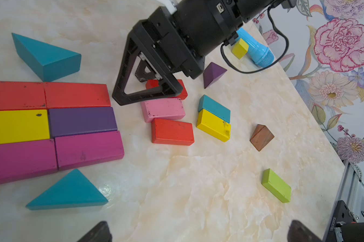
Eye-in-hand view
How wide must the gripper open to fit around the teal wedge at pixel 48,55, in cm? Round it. It's about 3 cm across.
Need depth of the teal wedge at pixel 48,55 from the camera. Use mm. Somewhere near 189 mm.
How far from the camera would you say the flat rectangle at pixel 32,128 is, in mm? I'd say 169 mm.
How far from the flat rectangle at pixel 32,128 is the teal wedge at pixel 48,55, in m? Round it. About 0.07 m.
